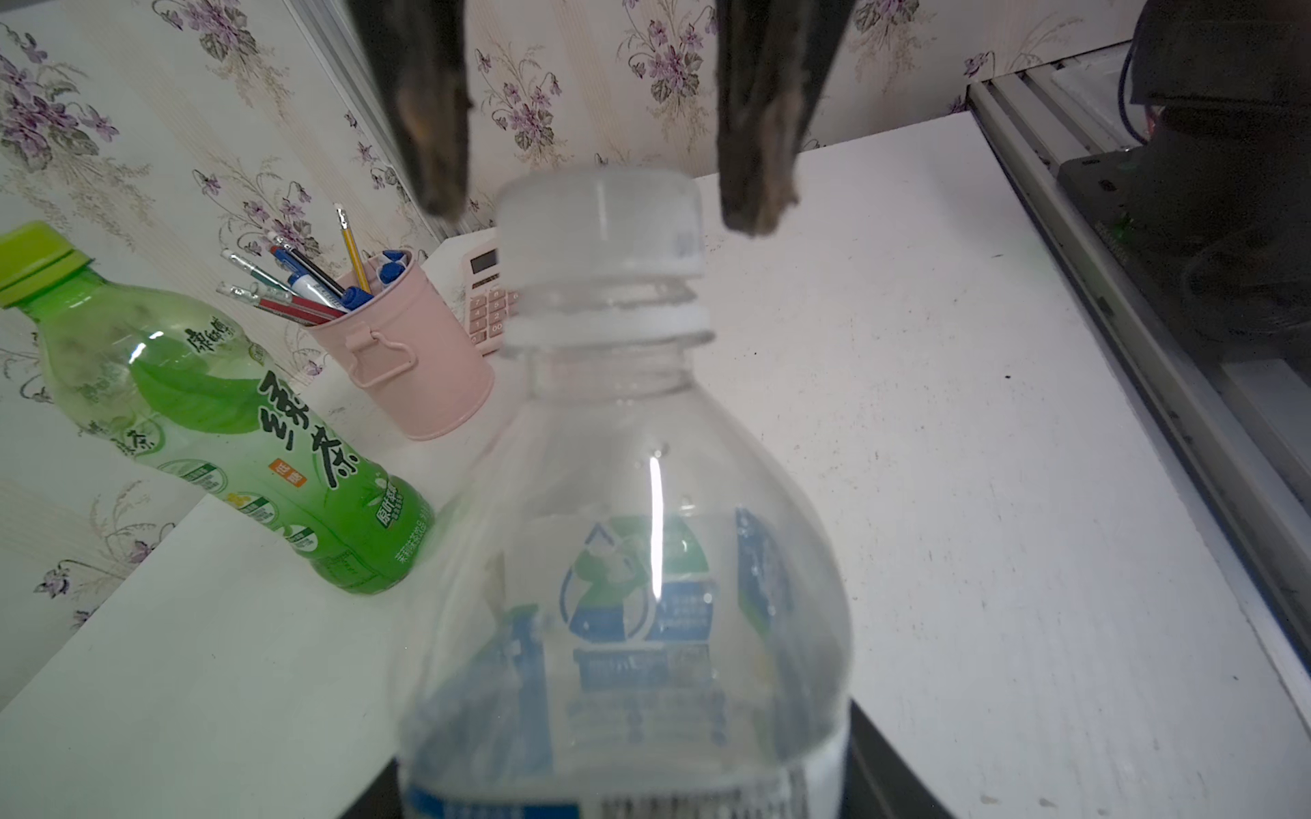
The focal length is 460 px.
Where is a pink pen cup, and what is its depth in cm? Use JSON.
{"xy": [403, 348], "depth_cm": 33.1}
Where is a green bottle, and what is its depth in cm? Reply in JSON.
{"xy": [161, 379], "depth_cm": 18.7}
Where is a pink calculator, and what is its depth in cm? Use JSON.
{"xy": [489, 302], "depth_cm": 47.5}
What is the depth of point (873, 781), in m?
0.061
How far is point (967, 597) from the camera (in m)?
0.192
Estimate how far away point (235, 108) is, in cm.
52.0
